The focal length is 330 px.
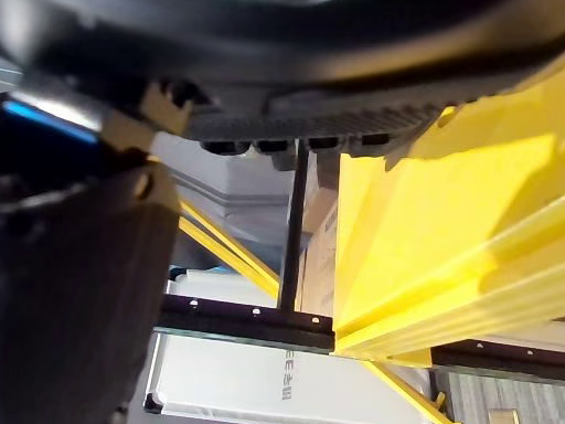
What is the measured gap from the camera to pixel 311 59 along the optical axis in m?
0.050

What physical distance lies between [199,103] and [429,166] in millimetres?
140

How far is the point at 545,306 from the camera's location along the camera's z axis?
111 millimetres

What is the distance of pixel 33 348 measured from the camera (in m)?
0.043

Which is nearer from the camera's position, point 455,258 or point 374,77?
point 374,77

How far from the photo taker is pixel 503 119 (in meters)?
0.124

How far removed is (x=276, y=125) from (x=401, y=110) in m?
0.025

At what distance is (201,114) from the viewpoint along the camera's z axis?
65 mm

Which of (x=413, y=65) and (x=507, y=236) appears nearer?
(x=413, y=65)

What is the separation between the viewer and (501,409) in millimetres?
1048

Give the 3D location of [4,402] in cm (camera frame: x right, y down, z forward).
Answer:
(-3.6, 2.5, 4.2)

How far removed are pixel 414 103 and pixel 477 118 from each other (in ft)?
0.322

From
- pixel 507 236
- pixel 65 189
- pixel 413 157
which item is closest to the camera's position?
pixel 65 189

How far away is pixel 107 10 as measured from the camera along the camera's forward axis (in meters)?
0.043

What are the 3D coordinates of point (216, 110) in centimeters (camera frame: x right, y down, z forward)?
(-1.3, -1.9, 6.4)

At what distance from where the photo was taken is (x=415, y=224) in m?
0.174

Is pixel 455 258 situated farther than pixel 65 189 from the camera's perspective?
Yes

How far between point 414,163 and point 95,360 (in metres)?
0.174

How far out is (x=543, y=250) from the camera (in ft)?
0.331

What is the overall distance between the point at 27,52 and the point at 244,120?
3.6 centimetres

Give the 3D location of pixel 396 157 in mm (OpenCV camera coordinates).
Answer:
(71, -34, 209)

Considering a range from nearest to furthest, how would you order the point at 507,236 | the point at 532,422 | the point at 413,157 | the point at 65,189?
the point at 65,189, the point at 507,236, the point at 413,157, the point at 532,422

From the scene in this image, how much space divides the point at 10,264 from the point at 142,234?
0.020 meters
